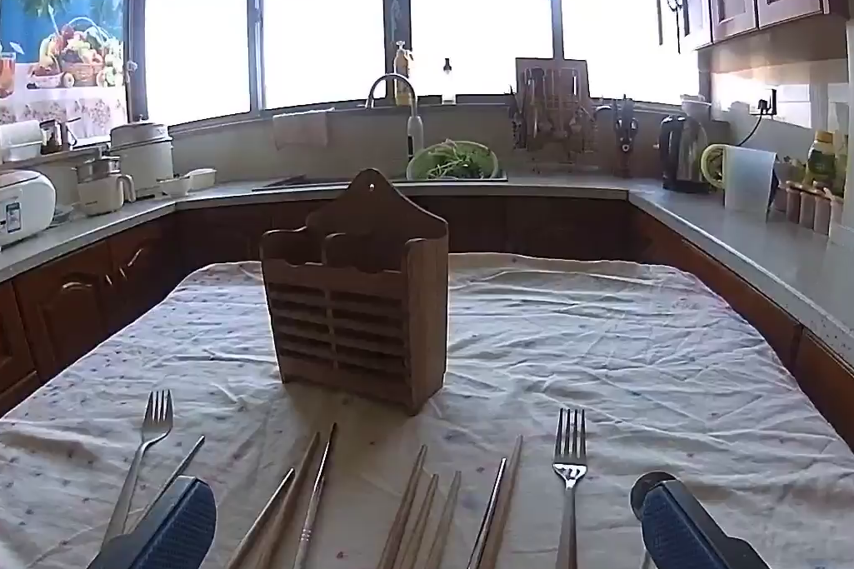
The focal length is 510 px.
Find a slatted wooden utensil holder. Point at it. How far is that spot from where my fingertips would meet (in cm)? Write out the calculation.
Where the fingertips would meet: at (430, 474), depth ≈ 12.9 cm
Slatted wooden utensil holder: at (357, 285), depth ≈ 38.7 cm
Ahead = object depth - fingertip depth = 38.7 - 12.9 = 25.8 cm
Right of the fingertips ≈ -5.3 cm
Down from the fingertips ≈ -7.2 cm
Distance = √(ahead² + right² + down²) = √(25.8² + (-5.3)² + (-7.2)²) = 27.3 cm
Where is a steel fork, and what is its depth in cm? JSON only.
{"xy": [570, 446], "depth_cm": 35.3}
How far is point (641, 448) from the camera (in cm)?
34.5
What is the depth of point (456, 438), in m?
0.37
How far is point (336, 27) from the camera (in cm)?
193.1
